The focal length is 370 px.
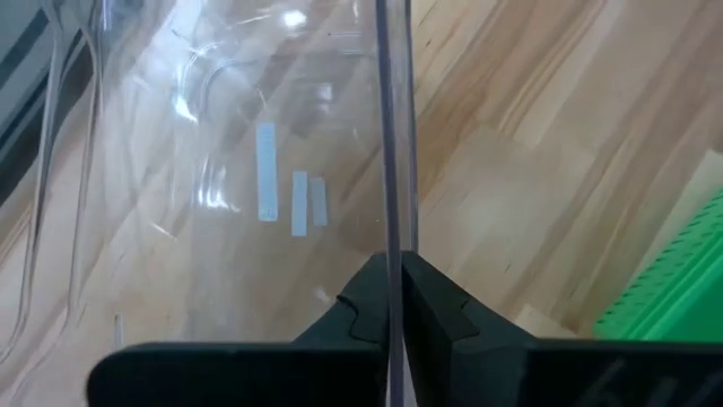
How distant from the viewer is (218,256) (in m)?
0.26

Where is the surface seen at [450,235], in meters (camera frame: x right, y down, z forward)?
(0.056, 0.019, 0.239)

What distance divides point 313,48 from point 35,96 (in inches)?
9.27

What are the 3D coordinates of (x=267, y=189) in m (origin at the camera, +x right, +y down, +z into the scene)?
(-0.069, -0.012, 0.261)

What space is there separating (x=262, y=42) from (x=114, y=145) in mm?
141

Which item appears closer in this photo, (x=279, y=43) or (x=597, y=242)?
(x=597, y=242)

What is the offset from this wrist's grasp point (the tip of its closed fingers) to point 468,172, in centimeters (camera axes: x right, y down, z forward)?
(5.9, -4.1, 13.4)

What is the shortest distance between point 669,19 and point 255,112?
287 mm

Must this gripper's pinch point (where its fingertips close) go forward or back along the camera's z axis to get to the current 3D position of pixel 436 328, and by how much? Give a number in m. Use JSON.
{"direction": "back", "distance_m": 0.045}

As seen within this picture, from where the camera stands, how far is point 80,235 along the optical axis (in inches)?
10.96

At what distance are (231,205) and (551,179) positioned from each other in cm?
22.0

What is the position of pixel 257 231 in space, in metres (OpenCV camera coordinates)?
(-0.076, 0.018, 0.258)

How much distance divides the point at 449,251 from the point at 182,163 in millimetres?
205

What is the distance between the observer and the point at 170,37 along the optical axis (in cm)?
28.9

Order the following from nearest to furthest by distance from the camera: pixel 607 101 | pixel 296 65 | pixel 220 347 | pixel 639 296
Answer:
1. pixel 220 347
2. pixel 639 296
3. pixel 607 101
4. pixel 296 65

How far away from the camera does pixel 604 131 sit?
234 mm

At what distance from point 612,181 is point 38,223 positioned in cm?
41.7

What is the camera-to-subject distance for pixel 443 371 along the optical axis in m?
0.06

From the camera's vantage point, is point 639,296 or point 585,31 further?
point 585,31

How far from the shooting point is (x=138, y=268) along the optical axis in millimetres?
268

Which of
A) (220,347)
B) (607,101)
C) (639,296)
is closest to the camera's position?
(220,347)

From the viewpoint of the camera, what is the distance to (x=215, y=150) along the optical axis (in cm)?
27.1

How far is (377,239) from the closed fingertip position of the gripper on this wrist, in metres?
0.14

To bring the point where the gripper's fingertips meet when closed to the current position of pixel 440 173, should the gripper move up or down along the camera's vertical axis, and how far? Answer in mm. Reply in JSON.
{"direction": "up", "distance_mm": 41}

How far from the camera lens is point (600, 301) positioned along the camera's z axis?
221 millimetres

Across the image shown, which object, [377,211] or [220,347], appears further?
[377,211]

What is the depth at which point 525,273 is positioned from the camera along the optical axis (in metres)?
0.23
